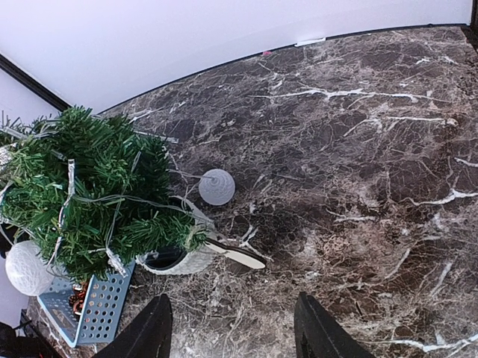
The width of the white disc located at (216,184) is 4.9 cm.
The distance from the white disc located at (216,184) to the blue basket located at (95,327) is 30.3 cm.
